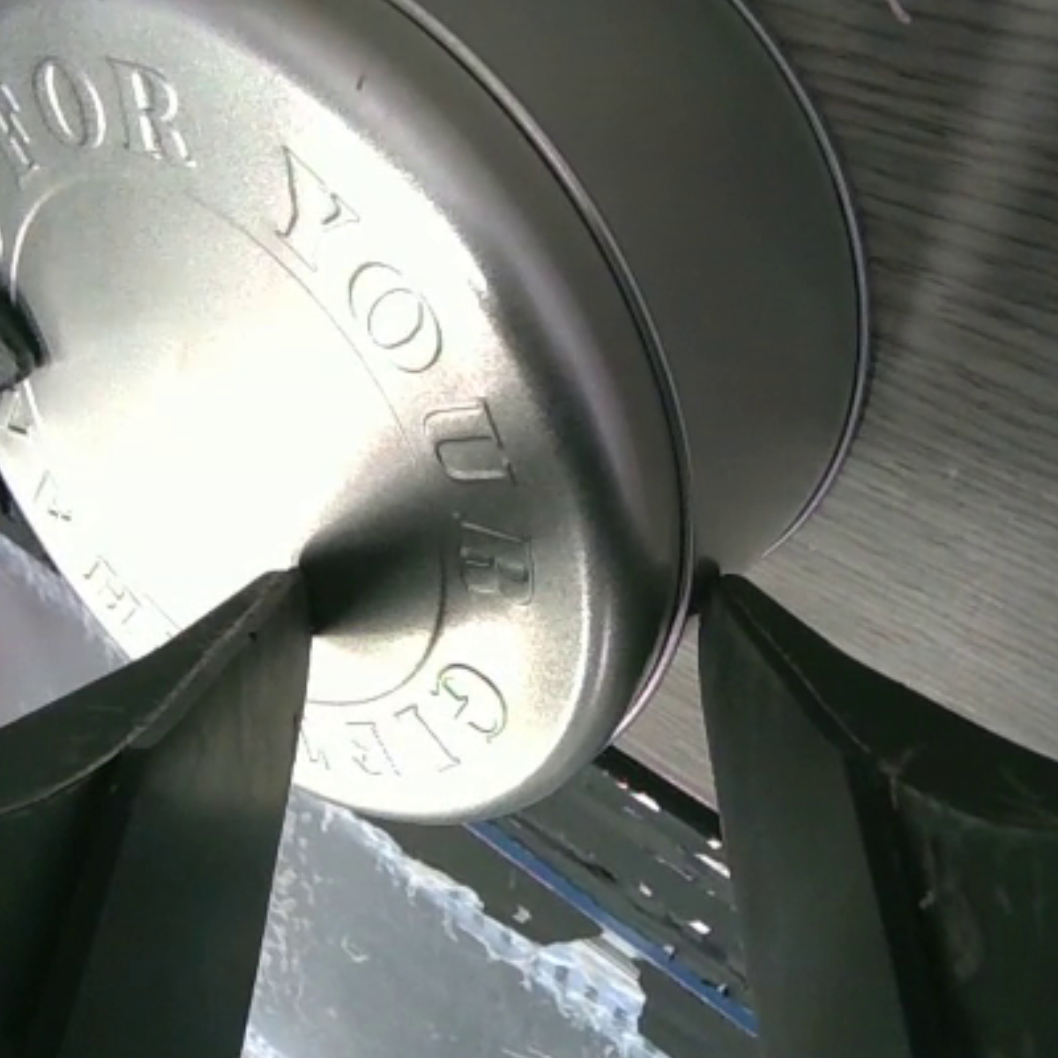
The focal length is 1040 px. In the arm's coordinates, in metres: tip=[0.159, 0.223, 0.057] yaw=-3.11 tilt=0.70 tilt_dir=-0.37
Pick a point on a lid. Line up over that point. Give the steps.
Lid: at (347, 353)
Going straight down, the gripper lands at: (502, 594)
Error right in the image ~ -0.010 m
Error up in the image ~ 0.042 m
Image right, in the arm's axes = (cos(yaw), sin(yaw)) = (cos(-3.11), sin(-3.11)) = (-1.000, -0.032)
Image up, in the arm's axes = (-sin(yaw), cos(yaw)) = (0.032, -1.000)
Move = error right * image right + error up * image up = -0.010 * (-1.000, -0.032) + 0.042 * (0.032, -1.000) = (0.011, -0.042) m
Goal = tip + move = (0.159, 0.223) + (0.011, -0.042) = (0.170, 0.181) m
Distance to move = sqrt(0.011**2 + (-0.042)**2) = 0.043 m
Lined up to begin with (within 0.02 m)? 0.043 >= 0.02, so no
